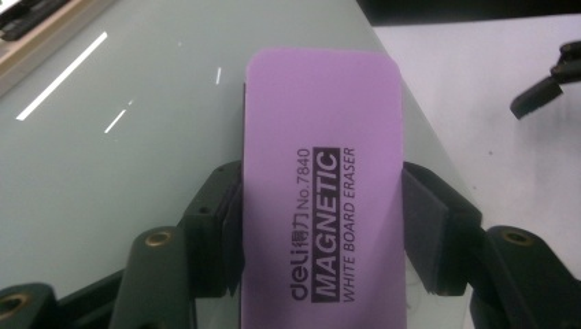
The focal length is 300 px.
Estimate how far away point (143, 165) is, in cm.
10.9
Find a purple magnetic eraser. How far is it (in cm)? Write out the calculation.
Pixel: (324, 277)
Opposite edges: (244, 189), (399, 189)
Apparent size = 399 - 244 = 155 px
True size ≈ 4.3 cm
Distance from the camera = focal length * true size / apparent size = 300 * 4.3 / 155 = 8.3 cm
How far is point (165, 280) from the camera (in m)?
0.05
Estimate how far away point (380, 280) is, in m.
0.08
